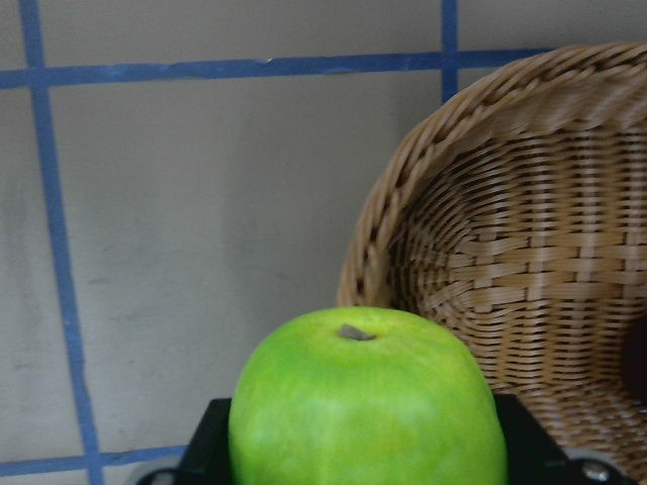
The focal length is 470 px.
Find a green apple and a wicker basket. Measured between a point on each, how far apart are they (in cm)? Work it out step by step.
Green apple: at (356, 394), depth ≈ 11.7 cm
Wicker basket: at (501, 229), depth ≈ 28.8 cm
Difference in the image plane ≈ 11.0 cm
Depth difference = 28.8 - 11.7 = 17.1 cm
Straight-line distance = √(difference in the image plane² + depth difference²) = √(11.0² + 17.1²) = 20.3 cm
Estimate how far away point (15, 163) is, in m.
0.27
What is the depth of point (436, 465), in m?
0.11
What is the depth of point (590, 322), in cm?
30.7
